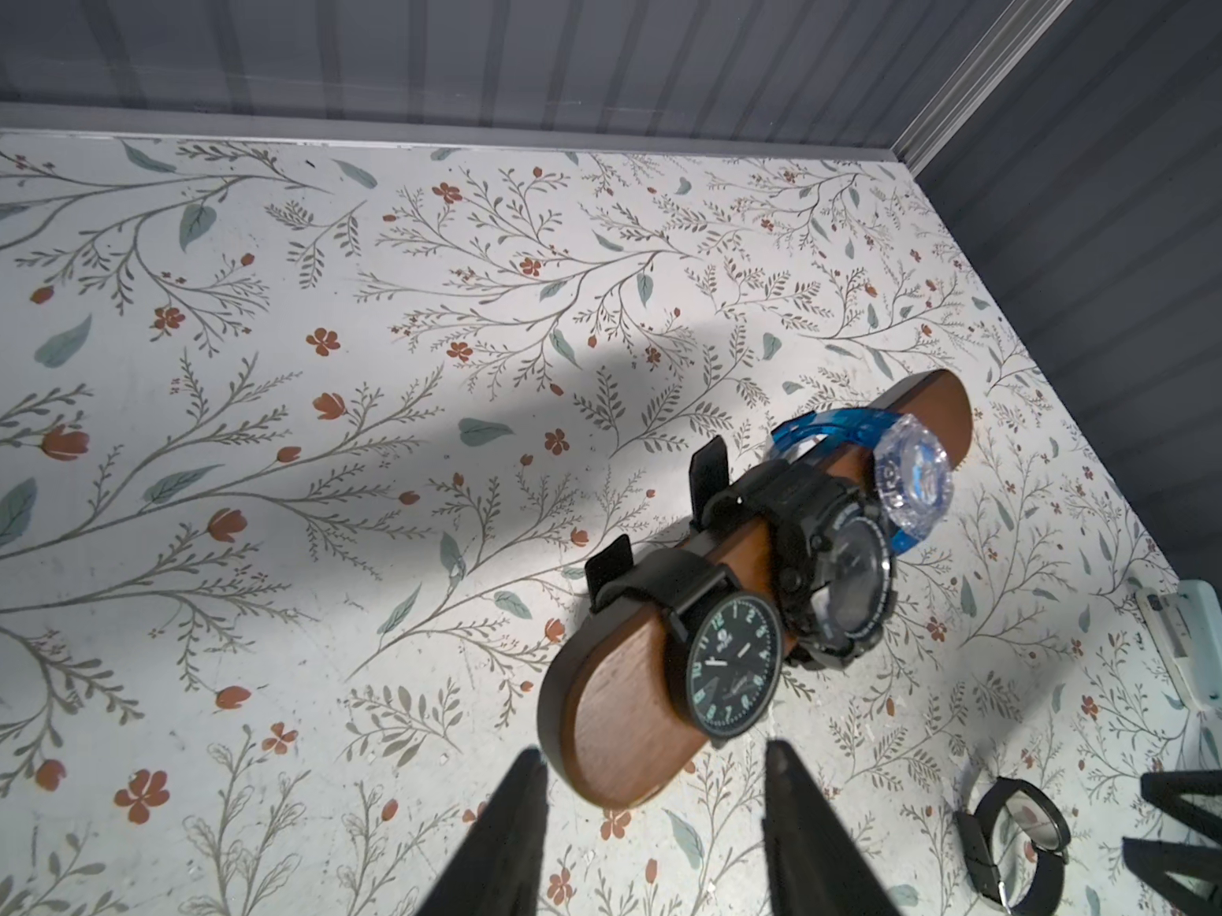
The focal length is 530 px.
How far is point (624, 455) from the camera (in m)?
0.352
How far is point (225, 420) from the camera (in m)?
0.267
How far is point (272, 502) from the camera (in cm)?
26.1
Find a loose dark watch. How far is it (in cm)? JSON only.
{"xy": [1015, 843], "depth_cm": 35.6}
